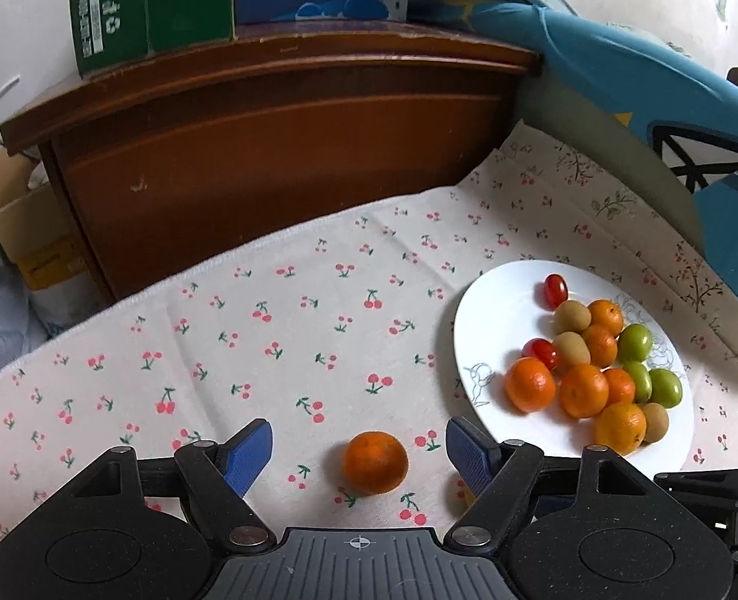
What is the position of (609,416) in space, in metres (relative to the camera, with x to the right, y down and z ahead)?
(0.142, 0.065, 0.184)

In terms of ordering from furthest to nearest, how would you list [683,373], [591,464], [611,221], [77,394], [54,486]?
1. [611,221]
2. [683,373]
3. [77,394]
4. [54,486]
5. [591,464]

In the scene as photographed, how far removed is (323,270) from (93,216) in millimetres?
202

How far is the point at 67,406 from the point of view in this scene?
186mm

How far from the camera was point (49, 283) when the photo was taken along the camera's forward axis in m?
0.366

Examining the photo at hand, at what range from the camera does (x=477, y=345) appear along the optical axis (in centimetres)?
23.8

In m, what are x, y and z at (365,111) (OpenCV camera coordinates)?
(-0.002, -0.167, 0.308)

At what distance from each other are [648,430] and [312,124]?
1.119ft

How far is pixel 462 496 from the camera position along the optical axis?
179 millimetres

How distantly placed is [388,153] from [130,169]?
23.4 cm

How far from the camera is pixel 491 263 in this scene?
1.044 ft

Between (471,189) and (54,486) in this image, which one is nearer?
(54,486)

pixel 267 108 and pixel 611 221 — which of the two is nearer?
pixel 267 108

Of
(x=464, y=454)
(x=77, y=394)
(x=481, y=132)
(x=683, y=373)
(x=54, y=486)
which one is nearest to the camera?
(x=464, y=454)

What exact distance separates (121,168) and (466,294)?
11.03 inches

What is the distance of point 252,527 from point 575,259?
36.0 cm

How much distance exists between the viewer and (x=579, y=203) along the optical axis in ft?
1.069

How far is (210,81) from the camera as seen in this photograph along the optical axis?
220mm

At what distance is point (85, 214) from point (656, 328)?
19.25 inches

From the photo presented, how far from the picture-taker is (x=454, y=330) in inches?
9.48

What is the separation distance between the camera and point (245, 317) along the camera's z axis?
25.0 cm

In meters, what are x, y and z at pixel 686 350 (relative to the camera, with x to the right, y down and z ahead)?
(0.291, 0.038, 0.256)

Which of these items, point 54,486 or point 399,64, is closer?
point 54,486
